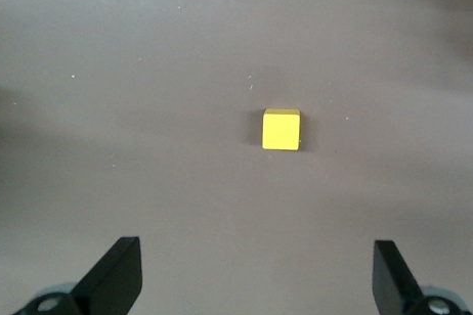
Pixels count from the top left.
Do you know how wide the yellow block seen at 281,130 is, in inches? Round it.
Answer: Probably around 2 inches.
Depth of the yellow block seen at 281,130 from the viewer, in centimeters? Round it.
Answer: Depth: 54 centimeters.
